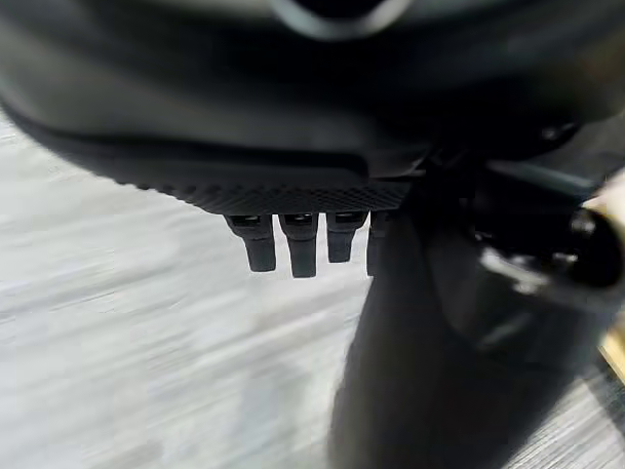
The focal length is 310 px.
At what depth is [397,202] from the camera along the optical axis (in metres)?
0.079

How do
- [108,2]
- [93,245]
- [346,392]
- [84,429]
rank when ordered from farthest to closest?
1. [93,245]
2. [84,429]
3. [346,392]
4. [108,2]

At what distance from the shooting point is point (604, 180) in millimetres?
63

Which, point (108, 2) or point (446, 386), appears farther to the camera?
point (446, 386)

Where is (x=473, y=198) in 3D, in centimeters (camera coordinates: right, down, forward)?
(3.3, -0.7, 6.2)

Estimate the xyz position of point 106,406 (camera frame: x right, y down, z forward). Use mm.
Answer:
(-300, 252, 459)

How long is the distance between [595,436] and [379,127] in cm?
75.5

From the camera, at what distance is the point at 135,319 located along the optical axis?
0.523m

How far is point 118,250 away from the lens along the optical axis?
22.46 inches

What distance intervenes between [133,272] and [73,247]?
0.384ft

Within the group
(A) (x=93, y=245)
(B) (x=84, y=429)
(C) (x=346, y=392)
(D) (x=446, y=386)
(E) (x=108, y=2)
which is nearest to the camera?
(E) (x=108, y=2)

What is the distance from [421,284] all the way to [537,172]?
32 millimetres

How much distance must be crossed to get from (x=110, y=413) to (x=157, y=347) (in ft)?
0.335

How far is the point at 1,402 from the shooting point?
1.477ft

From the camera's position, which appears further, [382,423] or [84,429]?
[84,429]

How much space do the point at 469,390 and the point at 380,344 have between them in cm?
2.2

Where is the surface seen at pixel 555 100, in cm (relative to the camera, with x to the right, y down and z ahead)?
(4.0, -2.2, 5.0)

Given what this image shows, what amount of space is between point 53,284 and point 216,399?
33.5cm

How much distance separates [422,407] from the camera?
0.071 meters

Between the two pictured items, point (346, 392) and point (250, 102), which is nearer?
point (250, 102)

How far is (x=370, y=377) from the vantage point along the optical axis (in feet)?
0.261

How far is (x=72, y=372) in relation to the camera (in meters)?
0.477

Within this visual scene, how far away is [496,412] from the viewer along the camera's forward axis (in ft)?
0.201
